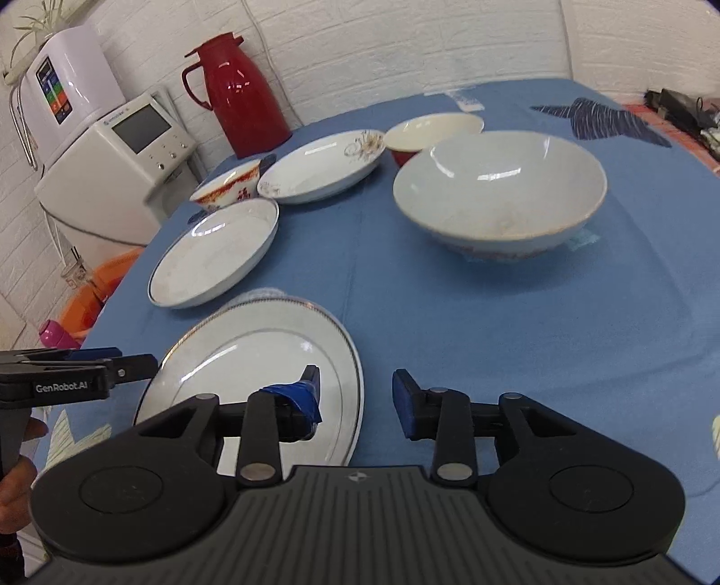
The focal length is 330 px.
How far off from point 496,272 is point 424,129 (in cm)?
21.3

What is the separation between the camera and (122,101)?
22.44 inches

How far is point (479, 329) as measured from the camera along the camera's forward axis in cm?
19.9

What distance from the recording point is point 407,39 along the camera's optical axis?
22.00 inches

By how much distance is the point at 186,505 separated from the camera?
0.043m

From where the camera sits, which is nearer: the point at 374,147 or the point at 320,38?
the point at 374,147

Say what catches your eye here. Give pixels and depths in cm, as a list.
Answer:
- gold-rimmed plate [252,356]: 22.1 cm

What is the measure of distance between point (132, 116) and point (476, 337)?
0.830 meters

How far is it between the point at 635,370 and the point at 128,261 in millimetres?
985

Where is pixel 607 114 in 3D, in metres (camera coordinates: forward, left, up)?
(0.360, -0.388, 0.279)

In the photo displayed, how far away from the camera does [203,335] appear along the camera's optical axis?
0.818ft

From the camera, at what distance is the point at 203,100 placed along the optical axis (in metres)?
0.642

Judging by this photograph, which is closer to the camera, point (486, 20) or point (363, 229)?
point (363, 229)

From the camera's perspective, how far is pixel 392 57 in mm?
593

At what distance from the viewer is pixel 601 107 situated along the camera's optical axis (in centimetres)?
38.3

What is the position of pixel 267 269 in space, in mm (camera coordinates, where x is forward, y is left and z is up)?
(321, 90, 22)

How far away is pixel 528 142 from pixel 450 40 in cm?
51.9

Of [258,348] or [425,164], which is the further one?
[425,164]
